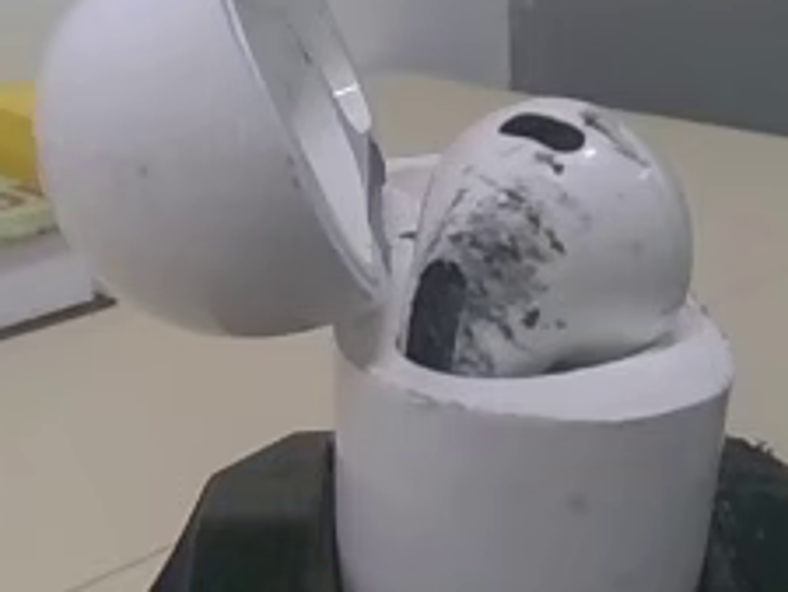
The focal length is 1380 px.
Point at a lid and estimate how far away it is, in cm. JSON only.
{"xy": [211, 166], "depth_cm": 6.3}
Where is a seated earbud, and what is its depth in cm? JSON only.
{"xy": [555, 222], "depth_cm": 6.7}
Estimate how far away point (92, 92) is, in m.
0.06
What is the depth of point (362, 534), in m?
0.07
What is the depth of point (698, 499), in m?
0.07
